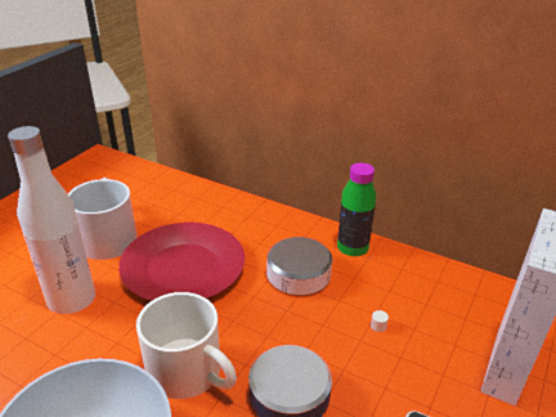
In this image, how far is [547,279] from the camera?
1.576ft

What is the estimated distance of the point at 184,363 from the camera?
540 millimetres

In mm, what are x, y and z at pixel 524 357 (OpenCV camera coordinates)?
(238, 144, 533)

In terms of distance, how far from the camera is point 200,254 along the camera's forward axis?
759 mm

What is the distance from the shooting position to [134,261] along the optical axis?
732 millimetres

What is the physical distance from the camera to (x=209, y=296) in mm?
674

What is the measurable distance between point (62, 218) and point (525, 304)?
478 mm

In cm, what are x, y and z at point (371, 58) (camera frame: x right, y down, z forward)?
(14.4, -23.1, 86.3)

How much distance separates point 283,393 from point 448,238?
0.525 m

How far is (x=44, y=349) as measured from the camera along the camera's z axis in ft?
2.039

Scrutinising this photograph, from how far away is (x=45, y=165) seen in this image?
578 millimetres

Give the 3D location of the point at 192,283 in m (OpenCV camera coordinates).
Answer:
(-0.111, 0.098, 0.710)

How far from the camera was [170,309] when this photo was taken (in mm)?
601

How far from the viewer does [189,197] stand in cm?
88.1
